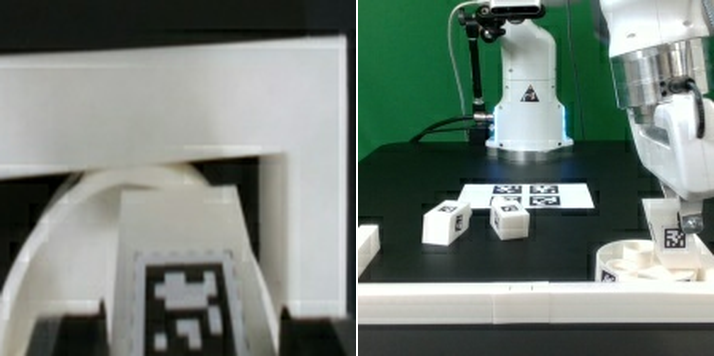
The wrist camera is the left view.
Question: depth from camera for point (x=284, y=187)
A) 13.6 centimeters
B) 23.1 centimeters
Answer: A

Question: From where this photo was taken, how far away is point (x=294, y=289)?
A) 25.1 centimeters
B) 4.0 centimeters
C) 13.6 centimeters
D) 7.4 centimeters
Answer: C

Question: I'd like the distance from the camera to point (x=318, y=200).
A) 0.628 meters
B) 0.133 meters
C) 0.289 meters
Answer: B

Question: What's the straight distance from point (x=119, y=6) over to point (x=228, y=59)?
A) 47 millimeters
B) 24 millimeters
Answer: A

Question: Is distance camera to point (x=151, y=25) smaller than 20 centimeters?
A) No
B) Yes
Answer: B

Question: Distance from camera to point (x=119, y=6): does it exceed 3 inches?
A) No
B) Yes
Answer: B

